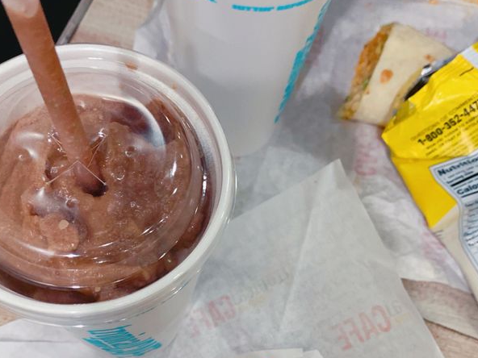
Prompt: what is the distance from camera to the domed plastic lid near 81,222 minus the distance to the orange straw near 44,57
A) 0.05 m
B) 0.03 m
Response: A) 0.05 m

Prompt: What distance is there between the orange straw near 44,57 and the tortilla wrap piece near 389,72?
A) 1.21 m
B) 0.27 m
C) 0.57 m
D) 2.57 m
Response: B) 0.27 m

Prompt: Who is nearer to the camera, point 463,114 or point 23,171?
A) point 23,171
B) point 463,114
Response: A) point 23,171

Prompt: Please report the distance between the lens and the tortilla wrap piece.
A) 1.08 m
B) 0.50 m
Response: B) 0.50 m

